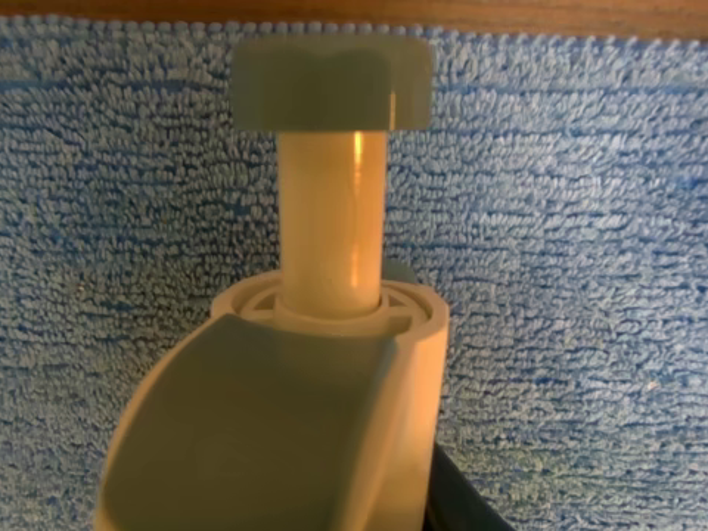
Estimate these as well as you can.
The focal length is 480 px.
est. distance the cloth at column 615, row 221 to the point at column 431, row 157 - 1.5 inches
the grey plunger knob at column 332, row 77 range from camera - 2.5 inches
the point at column 77, row 260 → the grey plunger knob at column 332, row 77 length - 2.8 inches
the cloth at column 615, row 221 distance from lens - 3.9 inches
the point at column 431, row 157 observed depth - 3.7 inches
direct distance the point at column 53, row 508–the point at column 655, row 157 - 6.3 inches
